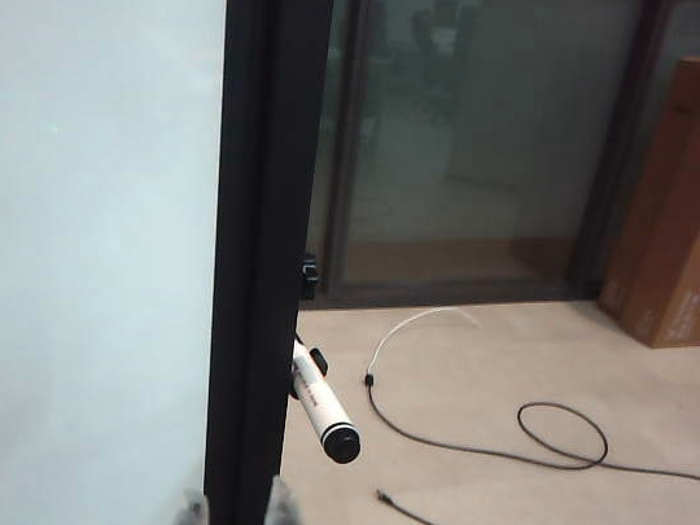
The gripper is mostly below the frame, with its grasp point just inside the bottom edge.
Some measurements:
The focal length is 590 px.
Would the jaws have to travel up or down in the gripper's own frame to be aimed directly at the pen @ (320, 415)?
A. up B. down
B
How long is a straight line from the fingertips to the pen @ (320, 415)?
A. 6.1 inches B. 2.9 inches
A
